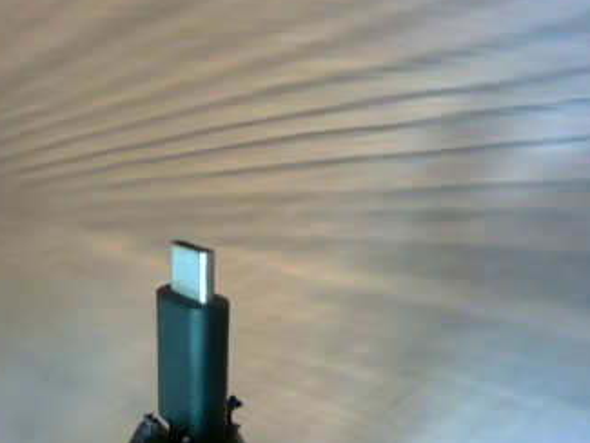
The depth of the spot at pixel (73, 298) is 248 millimeters.
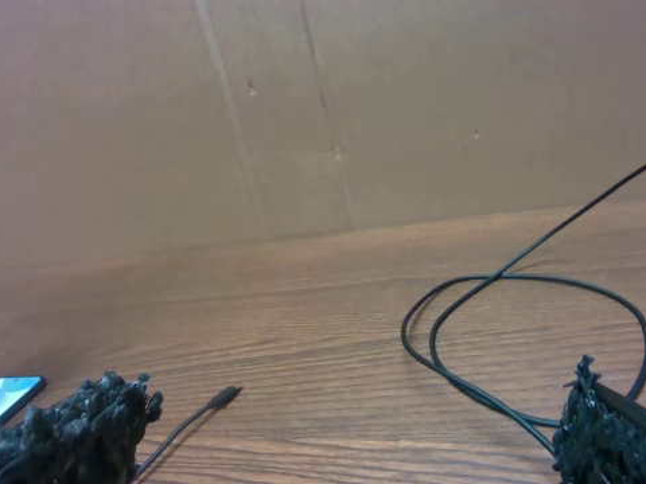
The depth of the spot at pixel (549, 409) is 291 millimeters.
